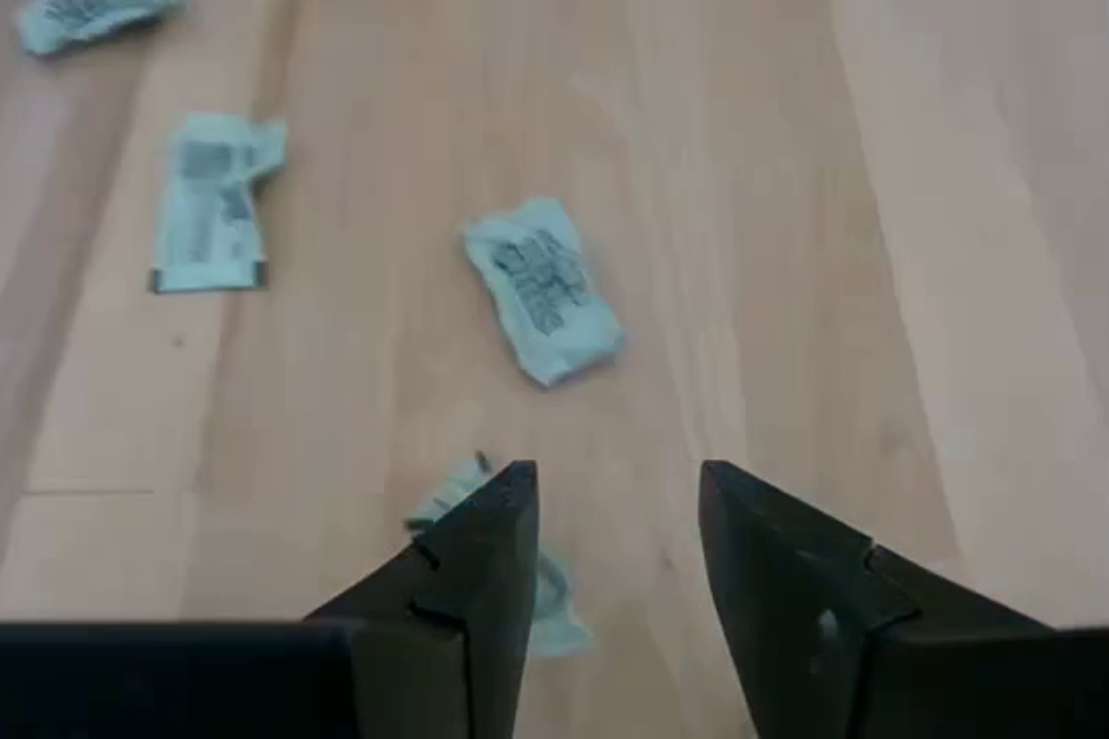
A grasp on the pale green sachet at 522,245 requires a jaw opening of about 2.7 centimeters.
